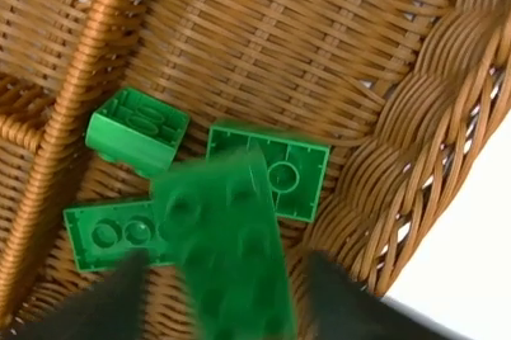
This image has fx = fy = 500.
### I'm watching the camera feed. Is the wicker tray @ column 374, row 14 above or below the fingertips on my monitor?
Above

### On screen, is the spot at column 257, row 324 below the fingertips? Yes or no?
Yes

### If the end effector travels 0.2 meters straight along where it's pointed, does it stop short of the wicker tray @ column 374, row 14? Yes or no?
No

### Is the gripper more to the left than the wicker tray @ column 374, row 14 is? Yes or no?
Yes

